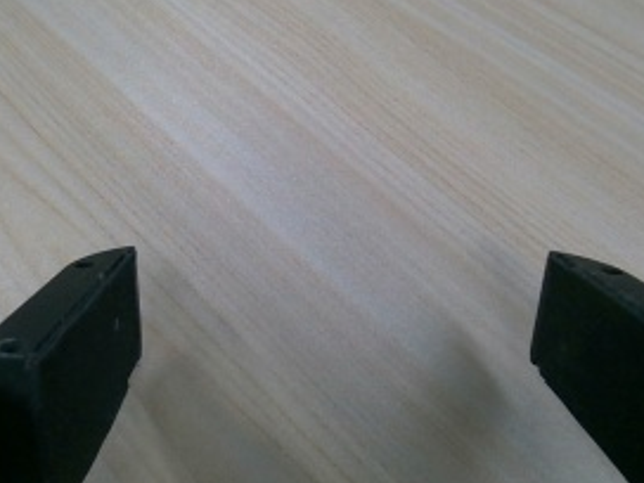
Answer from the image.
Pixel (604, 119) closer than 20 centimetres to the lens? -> Yes
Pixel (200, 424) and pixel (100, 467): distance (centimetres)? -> It's about 2.1 centimetres.
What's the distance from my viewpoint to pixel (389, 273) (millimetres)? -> It's roughly 123 millimetres from the lens.
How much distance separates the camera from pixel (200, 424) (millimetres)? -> Depth: 104 millimetres.
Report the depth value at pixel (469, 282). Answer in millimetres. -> Roughly 124 millimetres from the viewpoint.
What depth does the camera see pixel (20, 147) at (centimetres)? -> It's about 12.4 centimetres away.
